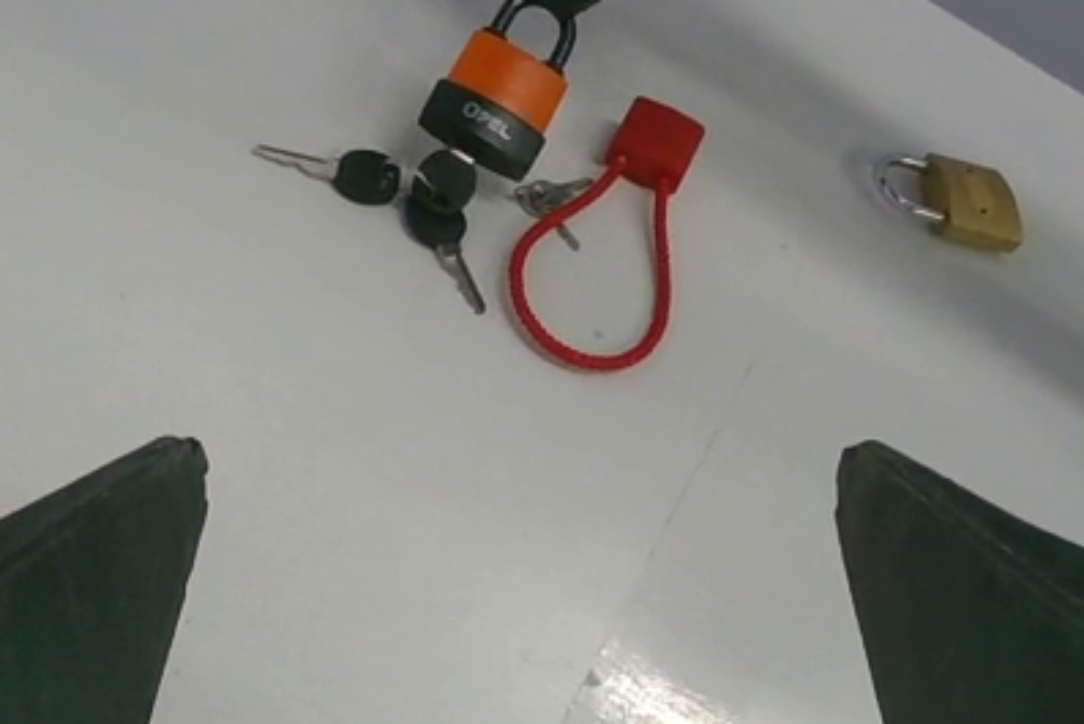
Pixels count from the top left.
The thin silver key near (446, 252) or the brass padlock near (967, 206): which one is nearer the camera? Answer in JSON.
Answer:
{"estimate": "thin silver key"}
